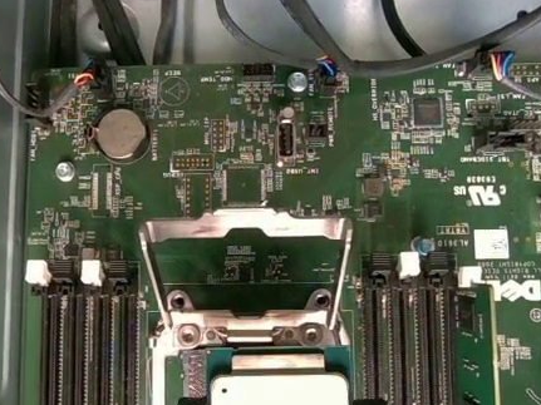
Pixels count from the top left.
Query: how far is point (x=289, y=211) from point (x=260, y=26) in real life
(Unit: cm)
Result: 8.6cm
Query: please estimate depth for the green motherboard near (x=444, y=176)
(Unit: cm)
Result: 20.1cm
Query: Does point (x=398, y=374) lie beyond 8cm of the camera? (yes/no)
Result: yes
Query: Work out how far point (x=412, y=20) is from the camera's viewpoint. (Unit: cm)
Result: 22.3cm
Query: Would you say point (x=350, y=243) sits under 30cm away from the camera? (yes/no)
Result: yes
